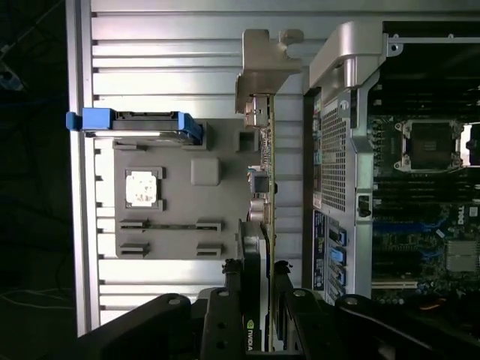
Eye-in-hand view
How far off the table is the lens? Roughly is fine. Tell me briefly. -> The camera is at 43 cm.
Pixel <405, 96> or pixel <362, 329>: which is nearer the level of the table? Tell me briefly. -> Pixel <405, 96> is lower.
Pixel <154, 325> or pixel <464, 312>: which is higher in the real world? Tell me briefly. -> It's pixel <154, 325>.
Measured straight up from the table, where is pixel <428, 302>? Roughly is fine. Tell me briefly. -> It's 2 cm up.
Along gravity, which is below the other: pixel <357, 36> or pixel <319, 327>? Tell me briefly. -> Pixel <357, 36> is lower.
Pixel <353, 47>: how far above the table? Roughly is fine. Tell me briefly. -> It's 16 cm up.
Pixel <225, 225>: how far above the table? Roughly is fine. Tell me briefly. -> Its height is 0 cm.
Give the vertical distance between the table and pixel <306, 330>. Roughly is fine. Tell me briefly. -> It's 35 cm up.
